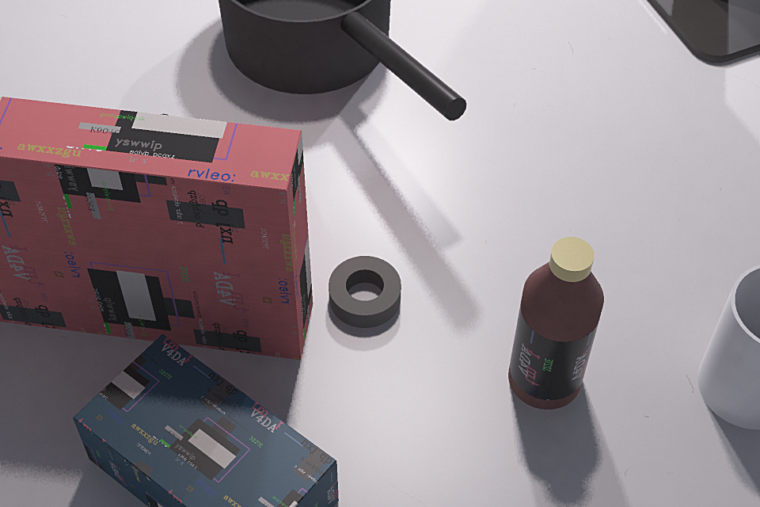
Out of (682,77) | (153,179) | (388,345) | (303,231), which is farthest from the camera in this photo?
(682,77)

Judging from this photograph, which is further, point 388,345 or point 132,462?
point 388,345

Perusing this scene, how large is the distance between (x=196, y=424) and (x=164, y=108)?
1.280ft

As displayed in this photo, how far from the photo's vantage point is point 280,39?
111.1cm

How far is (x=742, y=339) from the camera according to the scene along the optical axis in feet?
2.89

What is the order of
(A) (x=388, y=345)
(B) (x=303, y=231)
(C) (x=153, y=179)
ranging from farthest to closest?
1. (A) (x=388, y=345)
2. (B) (x=303, y=231)
3. (C) (x=153, y=179)

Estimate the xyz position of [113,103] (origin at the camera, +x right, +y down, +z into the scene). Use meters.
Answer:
(-0.255, -0.144, 1.159)

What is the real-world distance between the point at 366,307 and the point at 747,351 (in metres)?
0.30

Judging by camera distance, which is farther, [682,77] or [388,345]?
[682,77]

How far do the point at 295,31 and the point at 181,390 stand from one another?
0.37 metres

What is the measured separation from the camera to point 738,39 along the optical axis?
1.20 metres

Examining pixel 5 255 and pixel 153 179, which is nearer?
pixel 153 179

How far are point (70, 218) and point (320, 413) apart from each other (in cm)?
24.8

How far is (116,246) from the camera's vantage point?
896 millimetres

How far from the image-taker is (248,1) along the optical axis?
1240mm

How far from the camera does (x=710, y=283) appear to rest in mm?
1037

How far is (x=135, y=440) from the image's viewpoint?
0.87 meters

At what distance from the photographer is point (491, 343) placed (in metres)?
1.00

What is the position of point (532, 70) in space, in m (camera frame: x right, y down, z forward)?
(0.150, -0.180, 1.189)

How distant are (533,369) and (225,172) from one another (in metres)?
0.28

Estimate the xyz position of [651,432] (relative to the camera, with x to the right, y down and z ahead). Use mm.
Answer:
(214, 141, 951)

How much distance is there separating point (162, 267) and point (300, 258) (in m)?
0.10

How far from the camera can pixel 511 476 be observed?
3.043 ft
